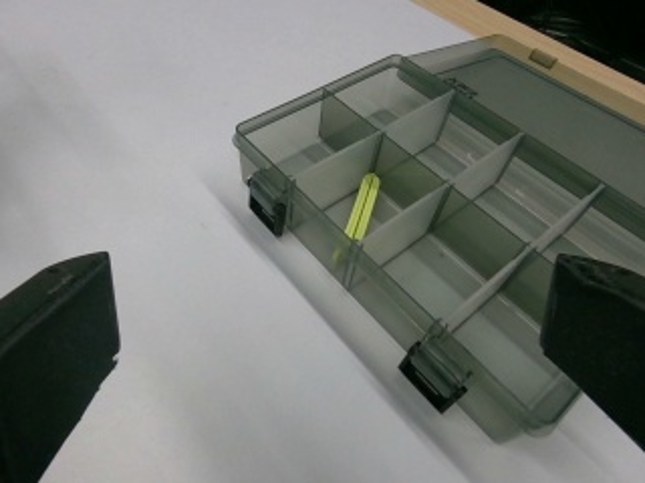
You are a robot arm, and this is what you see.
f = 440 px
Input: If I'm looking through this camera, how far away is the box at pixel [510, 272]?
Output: The camera is 211 mm from the box at pixel [510, 272].
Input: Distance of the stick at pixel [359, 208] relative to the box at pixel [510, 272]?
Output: About 84 mm apart.
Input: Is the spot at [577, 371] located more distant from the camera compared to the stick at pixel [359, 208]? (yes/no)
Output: No.
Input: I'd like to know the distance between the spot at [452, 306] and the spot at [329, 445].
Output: Estimated: 93 mm.
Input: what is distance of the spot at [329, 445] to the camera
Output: Somewhere near 184 mm.
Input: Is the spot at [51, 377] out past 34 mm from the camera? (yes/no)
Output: Yes.
